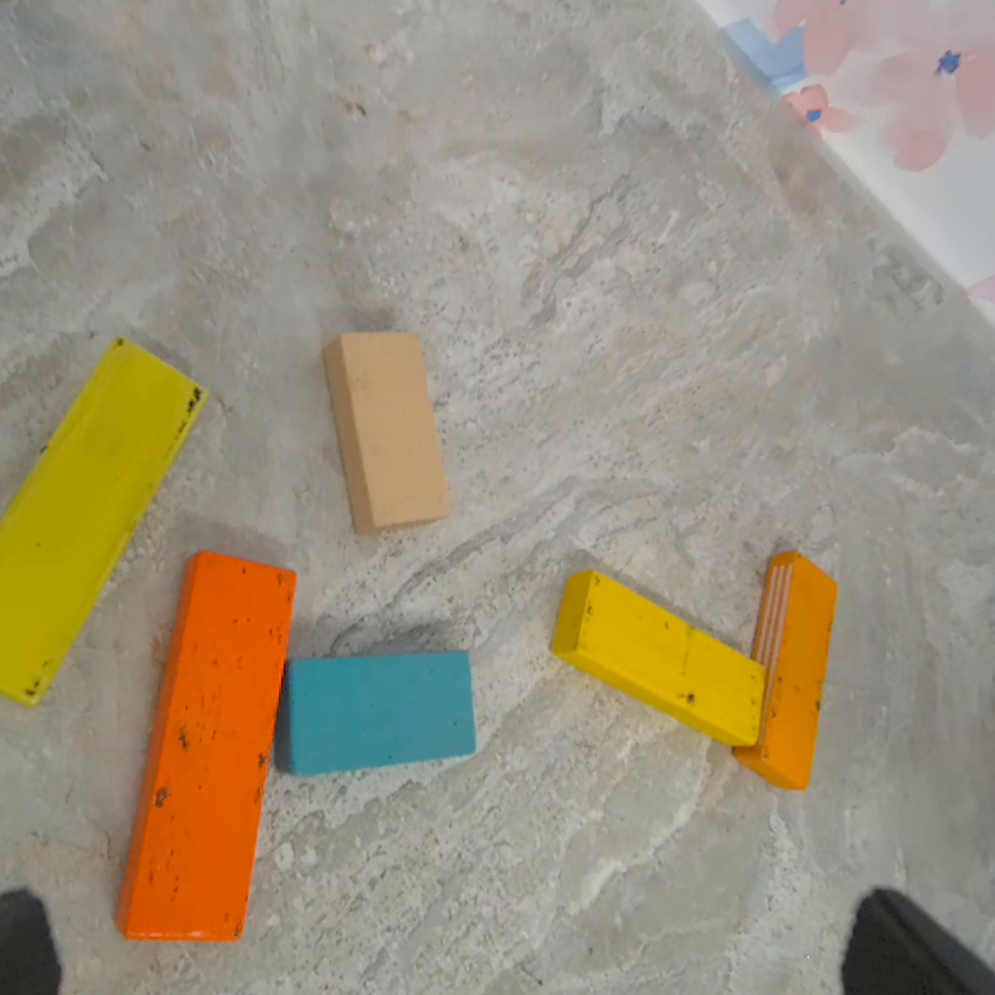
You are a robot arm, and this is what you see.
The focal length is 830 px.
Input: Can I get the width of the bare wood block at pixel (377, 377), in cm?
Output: 3.2 centimetres
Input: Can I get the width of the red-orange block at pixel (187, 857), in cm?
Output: 3.0 centimetres
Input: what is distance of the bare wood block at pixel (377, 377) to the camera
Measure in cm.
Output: 26.6 centimetres
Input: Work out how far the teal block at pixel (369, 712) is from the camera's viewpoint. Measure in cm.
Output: 24.0 centimetres
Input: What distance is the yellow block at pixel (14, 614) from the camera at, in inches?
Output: 7.9 inches
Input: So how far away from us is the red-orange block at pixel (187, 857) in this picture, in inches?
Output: 8.2 inches
